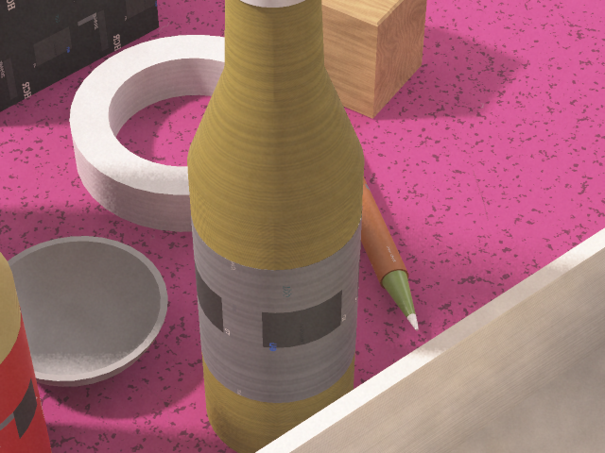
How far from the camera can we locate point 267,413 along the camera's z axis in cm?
53.8

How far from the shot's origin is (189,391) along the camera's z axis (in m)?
0.585

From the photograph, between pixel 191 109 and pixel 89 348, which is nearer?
pixel 89 348

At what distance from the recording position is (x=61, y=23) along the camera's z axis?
0.695m

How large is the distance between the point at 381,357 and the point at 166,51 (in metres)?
0.199

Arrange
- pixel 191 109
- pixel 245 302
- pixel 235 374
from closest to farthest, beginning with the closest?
1. pixel 245 302
2. pixel 235 374
3. pixel 191 109

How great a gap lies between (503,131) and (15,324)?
301 millimetres

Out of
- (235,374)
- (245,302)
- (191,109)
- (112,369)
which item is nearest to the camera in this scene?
(245,302)

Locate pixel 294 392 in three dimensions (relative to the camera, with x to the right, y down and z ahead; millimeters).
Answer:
(-3, 62, 528)

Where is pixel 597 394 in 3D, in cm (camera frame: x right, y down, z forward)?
(12.1, 6.9, 58.1)

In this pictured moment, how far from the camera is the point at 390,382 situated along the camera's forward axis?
495 millimetres

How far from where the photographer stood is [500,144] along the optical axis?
0.687m

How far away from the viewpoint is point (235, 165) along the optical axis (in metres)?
0.455

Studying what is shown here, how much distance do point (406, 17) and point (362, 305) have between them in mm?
151

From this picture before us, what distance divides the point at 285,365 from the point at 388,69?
0.220 metres

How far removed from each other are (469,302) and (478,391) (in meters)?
0.080

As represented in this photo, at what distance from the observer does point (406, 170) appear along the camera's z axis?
67.4 centimetres

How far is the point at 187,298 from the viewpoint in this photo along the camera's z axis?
61.9 cm

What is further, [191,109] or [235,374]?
[191,109]

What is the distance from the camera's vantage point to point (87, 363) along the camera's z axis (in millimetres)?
590

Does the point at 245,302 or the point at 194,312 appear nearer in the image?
the point at 245,302

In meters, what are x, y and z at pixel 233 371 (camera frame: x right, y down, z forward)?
(-0.025, 0.054, 0.525)

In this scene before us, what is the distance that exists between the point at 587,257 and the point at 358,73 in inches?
7.40
